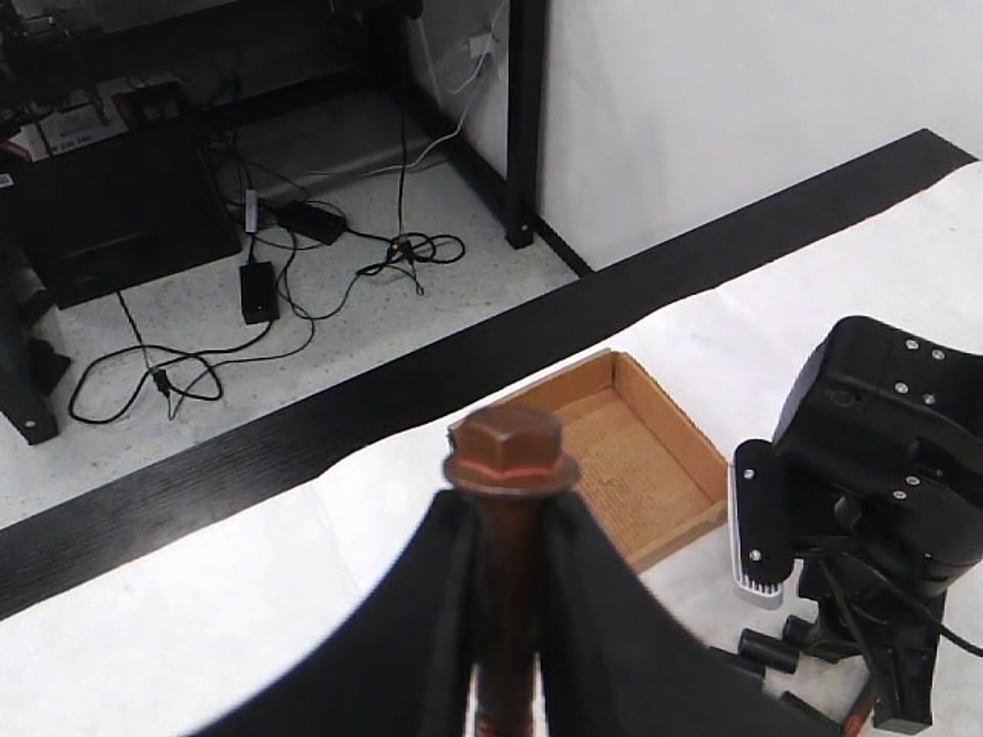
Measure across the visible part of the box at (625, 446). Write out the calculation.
True span: about 15.8 cm
Edges: (565, 370), (696, 536)
Apparent span = sqrt((696 - 565)^2 + (536 - 370)^2) = 211 px
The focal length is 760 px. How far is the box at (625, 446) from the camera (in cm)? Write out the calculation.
Distance from the camera = focal length * true span / apparent span = 760 * 15.8 / 211 = 56.9 cm
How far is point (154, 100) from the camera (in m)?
1.554
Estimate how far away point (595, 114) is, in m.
1.391
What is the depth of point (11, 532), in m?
0.558
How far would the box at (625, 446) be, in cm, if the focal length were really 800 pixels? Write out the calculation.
Distance from the camera = focal length * true span / apparent span = 800 * 15.8 / 211 = 59.9 cm
